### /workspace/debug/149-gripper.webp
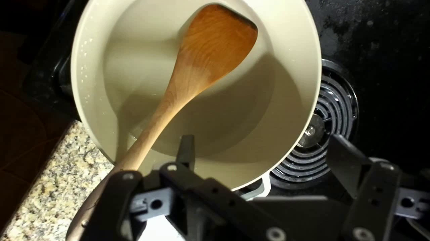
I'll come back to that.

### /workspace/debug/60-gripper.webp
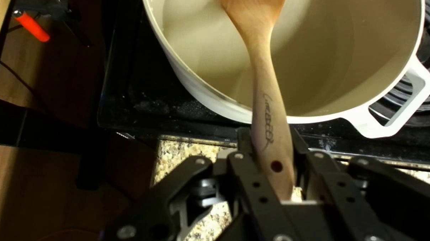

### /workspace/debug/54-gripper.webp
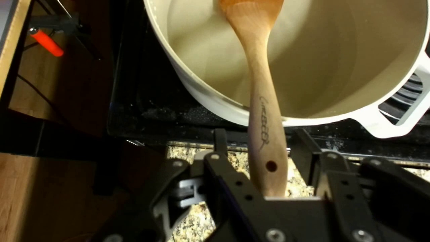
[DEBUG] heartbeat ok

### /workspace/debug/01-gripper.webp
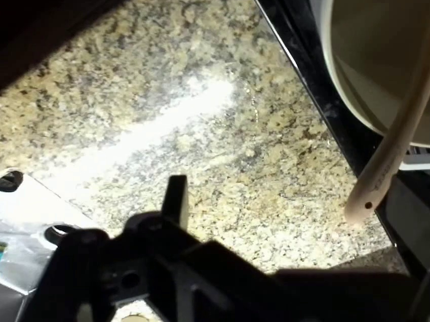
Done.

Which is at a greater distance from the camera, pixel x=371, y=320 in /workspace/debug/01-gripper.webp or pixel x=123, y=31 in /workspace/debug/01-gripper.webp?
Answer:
Pixel x=123, y=31 in /workspace/debug/01-gripper.webp is more distant.
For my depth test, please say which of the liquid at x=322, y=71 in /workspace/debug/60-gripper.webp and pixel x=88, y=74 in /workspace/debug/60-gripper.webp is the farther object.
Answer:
I'd go with pixel x=88, y=74 in /workspace/debug/60-gripper.webp.
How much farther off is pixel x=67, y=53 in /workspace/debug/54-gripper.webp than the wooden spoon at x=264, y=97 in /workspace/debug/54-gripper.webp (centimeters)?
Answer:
101.1 cm.
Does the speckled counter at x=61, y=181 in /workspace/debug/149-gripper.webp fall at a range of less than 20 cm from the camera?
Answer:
no
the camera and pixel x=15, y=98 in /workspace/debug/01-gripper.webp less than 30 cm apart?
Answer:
no
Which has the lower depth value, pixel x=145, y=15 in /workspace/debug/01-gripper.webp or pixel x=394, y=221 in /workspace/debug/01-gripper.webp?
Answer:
It's pixel x=394, y=221 in /workspace/debug/01-gripper.webp.
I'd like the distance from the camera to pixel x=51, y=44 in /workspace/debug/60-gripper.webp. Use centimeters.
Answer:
That's 117.0 cm.
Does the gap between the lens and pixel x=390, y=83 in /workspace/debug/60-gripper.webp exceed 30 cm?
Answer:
no
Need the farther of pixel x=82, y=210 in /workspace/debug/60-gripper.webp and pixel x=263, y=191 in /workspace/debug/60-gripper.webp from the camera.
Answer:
Pixel x=82, y=210 in /workspace/debug/60-gripper.webp is further away.
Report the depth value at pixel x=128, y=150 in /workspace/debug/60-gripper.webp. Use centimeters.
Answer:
111.7 cm, roughly.
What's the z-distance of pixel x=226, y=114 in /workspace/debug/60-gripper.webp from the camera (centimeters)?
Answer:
Around 25.1 cm.
